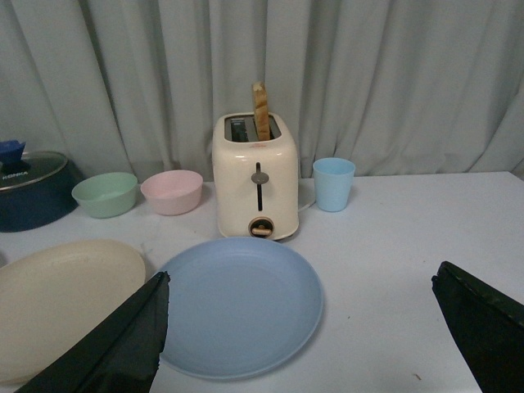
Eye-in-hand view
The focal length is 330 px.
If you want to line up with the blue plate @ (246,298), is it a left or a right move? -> left
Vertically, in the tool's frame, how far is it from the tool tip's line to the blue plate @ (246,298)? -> 10.3 inches down
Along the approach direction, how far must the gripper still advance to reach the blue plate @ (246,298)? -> 9.2 inches
